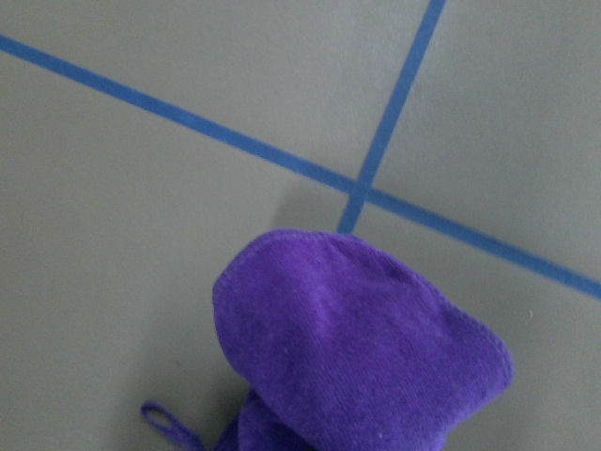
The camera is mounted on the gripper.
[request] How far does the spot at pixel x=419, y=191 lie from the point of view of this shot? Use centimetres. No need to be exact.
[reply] approx. 28 cm
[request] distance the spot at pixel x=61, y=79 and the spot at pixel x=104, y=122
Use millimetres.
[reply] approx. 43 mm
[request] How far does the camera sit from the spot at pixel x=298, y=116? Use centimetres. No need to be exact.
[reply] approx. 28 cm
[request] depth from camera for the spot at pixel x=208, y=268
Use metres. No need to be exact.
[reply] approx. 0.27 m
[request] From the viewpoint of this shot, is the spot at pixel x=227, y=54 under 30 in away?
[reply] yes
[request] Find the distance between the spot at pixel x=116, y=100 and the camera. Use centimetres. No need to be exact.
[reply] approx. 29 cm
